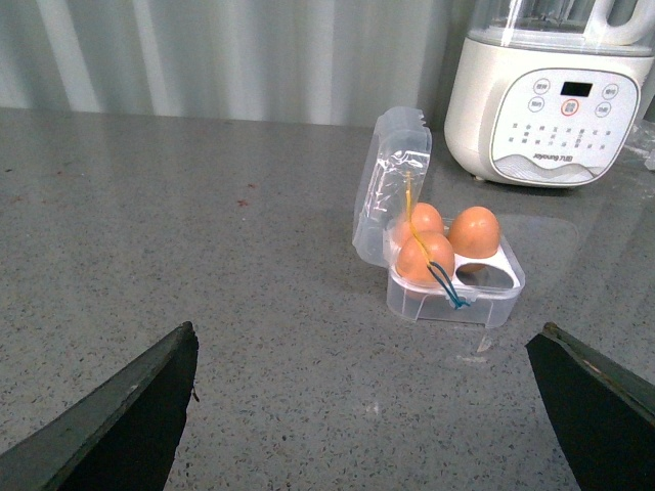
Is the egg at (474, 234) leftward or rightward of the gripper?
Right.
How far in front of the tool tip does the egg at (474, 234) sit along the approach axis, ignoring sideways offset?
Approx. 212 mm.
